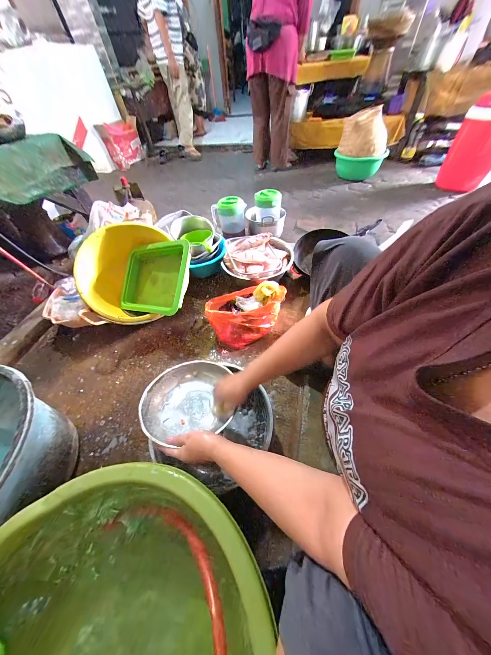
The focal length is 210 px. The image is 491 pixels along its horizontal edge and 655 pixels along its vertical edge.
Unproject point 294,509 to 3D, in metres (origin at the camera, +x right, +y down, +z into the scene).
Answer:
(0.062, 0.229, 0.265)

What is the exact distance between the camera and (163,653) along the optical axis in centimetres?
40.1

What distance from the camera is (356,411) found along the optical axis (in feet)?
0.754

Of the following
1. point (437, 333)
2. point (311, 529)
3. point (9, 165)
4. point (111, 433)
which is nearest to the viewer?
point (437, 333)

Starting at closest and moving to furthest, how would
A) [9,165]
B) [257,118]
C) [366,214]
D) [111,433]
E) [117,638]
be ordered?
[117,638] < [111,433] < [9,165] < [366,214] < [257,118]

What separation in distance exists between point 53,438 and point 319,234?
1.287 metres

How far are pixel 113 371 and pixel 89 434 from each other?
0.230 metres

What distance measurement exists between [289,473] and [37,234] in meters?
1.735

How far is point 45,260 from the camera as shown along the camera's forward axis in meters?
1.293

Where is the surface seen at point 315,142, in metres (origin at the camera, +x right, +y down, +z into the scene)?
(0.646, -1.707, 1.942)

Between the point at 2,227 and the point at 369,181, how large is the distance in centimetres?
252.5

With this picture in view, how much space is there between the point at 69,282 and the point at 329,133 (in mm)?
2357

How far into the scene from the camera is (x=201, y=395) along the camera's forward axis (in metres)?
0.592

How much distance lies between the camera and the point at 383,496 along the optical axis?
0.179 metres

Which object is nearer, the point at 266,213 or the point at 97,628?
the point at 97,628

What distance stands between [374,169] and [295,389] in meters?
2.056

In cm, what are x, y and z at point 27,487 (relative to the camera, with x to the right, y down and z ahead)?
(-52.2, 38.1, 50.3)

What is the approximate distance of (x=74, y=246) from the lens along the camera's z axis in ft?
3.666

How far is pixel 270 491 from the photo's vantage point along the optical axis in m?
0.295

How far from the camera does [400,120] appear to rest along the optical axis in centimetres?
181.1

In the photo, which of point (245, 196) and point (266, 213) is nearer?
point (266, 213)

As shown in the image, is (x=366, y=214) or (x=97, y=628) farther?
(x=366, y=214)

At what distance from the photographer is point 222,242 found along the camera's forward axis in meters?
1.067
